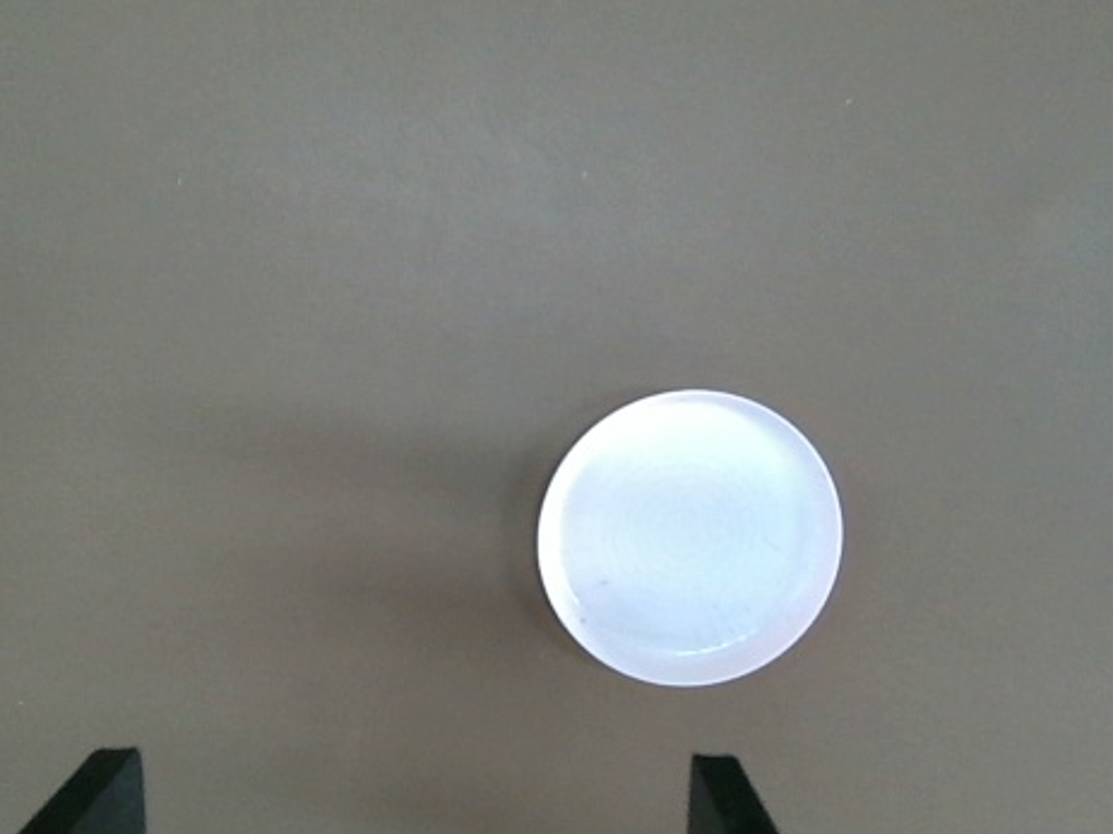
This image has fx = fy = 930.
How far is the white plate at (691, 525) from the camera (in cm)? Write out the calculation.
Actual size ≈ 18.3 cm
Edge pixels: (539, 538), (840, 538)
Size in the image = 840 - 539 = 301 px
Distance from the camera = focal length * actual size / size in the image = 930 * 18.3 / 301 = 56.5 cm
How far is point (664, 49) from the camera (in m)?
0.543
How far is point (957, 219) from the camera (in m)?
0.555
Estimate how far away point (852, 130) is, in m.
0.549
